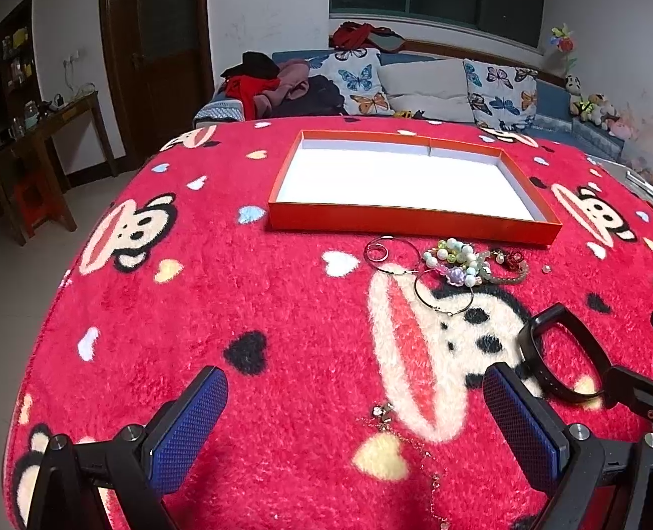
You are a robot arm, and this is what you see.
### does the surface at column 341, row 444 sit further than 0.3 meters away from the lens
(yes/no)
No.

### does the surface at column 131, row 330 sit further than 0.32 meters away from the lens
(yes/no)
No.

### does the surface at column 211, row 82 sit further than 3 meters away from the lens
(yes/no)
No.

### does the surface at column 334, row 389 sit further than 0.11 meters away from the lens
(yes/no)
Yes.

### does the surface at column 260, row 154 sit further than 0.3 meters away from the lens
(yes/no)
Yes.

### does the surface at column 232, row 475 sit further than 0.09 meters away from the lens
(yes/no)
Yes.

